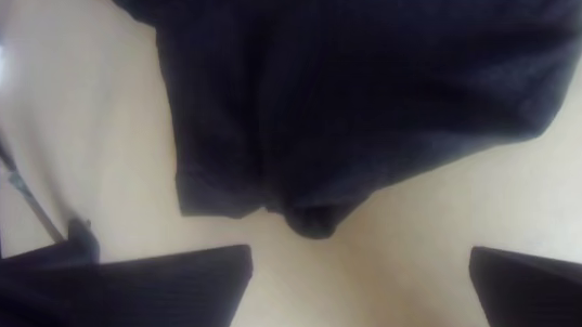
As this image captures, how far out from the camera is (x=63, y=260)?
0.26m

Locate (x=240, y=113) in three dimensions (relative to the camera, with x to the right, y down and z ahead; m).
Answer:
(-0.026, -0.025, 0.185)

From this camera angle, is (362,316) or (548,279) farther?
(362,316)

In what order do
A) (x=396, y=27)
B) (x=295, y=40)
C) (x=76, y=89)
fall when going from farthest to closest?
1. (x=76, y=89)
2. (x=295, y=40)
3. (x=396, y=27)

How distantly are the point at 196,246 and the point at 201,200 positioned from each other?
4.2 centimetres

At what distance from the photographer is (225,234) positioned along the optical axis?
21.2cm

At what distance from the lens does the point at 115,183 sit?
10.13 inches

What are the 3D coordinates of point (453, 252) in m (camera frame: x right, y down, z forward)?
(0.073, 0.042, 0.155)

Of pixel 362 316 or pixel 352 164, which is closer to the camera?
pixel 352 164

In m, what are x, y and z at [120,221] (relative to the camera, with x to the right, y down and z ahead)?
(-0.130, 0.043, 0.259)

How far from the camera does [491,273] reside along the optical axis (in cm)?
8.7

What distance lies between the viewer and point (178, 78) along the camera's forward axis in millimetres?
204

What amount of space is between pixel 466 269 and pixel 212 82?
0.16 meters

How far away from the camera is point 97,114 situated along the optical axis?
0.26 metres

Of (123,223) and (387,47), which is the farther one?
(123,223)

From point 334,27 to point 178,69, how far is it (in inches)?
3.73

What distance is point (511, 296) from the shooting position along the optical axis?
0.250ft

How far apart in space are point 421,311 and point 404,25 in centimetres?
13.6

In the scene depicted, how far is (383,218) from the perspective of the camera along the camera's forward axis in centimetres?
16.9

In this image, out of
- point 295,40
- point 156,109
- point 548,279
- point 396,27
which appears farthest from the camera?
point 156,109

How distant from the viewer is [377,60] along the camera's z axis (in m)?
0.16

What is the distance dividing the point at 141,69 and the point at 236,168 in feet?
0.37

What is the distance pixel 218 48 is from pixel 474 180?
146 mm
